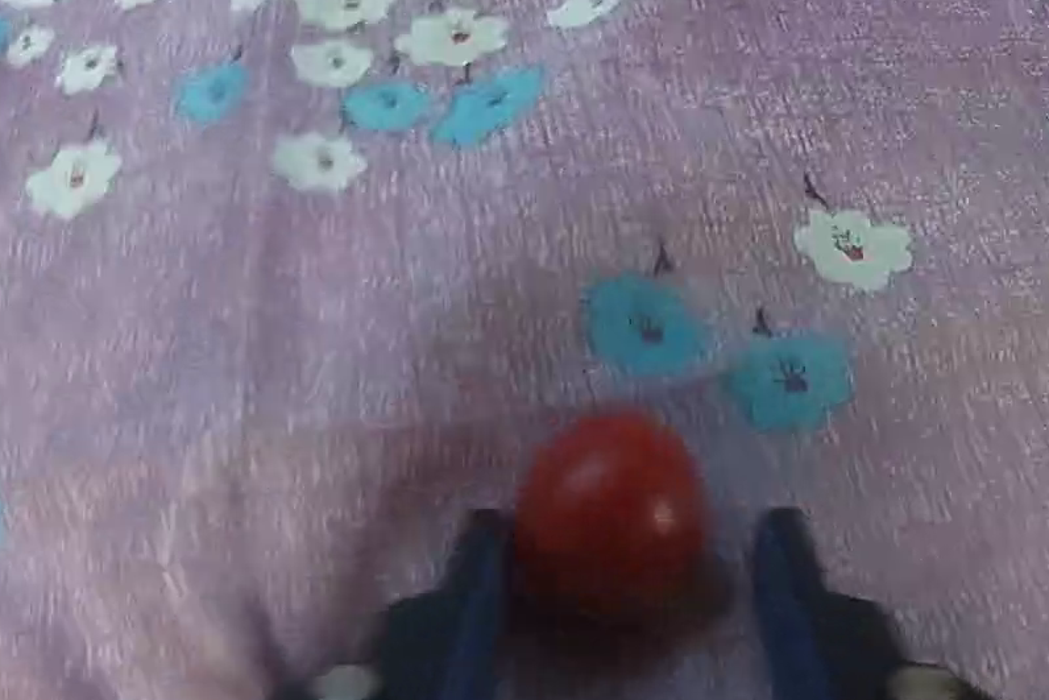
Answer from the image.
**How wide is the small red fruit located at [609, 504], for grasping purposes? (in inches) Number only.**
1.1

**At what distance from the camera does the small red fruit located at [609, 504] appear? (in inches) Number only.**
4.3

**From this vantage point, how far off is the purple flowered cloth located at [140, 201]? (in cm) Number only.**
15.6

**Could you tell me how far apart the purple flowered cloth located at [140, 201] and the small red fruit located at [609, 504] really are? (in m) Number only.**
0.127

